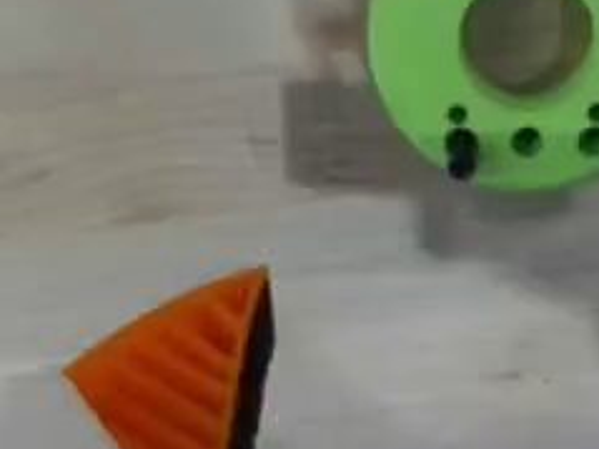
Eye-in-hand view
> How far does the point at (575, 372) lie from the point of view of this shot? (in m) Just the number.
0.306
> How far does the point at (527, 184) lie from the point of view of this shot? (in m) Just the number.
0.263
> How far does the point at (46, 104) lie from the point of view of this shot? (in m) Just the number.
0.313
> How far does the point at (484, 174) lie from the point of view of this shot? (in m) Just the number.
0.264
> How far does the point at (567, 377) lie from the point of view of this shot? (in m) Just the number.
0.308
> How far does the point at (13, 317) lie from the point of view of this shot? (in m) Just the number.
0.351
